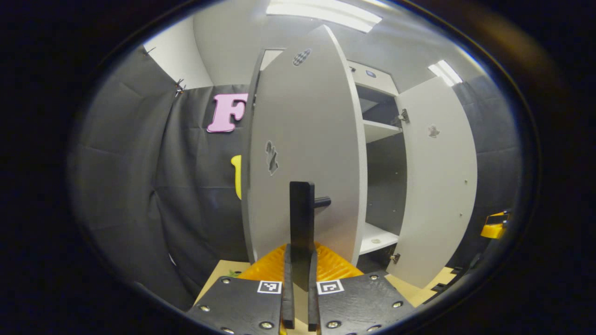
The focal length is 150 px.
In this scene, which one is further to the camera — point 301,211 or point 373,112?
point 373,112

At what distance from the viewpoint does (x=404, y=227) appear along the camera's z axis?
14.87 inches

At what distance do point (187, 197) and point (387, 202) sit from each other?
0.87m

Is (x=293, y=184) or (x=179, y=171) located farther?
(x=179, y=171)

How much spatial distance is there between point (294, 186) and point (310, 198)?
17 millimetres

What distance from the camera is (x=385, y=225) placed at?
0.49 meters

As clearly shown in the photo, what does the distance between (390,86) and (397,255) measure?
69.9 cm

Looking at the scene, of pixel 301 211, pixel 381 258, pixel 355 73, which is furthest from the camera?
pixel 381 258

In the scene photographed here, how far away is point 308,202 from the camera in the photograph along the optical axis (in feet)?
0.37

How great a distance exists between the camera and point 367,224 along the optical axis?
0.59m

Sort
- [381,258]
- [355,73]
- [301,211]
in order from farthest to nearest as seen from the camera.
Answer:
[381,258] > [355,73] > [301,211]

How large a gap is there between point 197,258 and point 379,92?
120.2cm

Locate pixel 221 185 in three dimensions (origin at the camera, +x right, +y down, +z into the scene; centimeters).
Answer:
(-35.4, 8.1, 62.5)

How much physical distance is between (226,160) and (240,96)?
0.38 m

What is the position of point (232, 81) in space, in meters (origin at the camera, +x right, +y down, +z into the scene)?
(-0.823, -1.275, 1.421)

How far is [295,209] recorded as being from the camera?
118 millimetres

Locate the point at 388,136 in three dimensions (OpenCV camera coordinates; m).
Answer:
(0.334, -0.142, 0.462)

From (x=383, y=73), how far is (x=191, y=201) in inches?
40.39

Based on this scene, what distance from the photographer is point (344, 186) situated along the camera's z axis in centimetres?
12.7

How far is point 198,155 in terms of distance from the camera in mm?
579

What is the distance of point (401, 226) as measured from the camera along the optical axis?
16.19 inches

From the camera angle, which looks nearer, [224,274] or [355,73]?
[355,73]

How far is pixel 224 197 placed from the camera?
24.91 inches
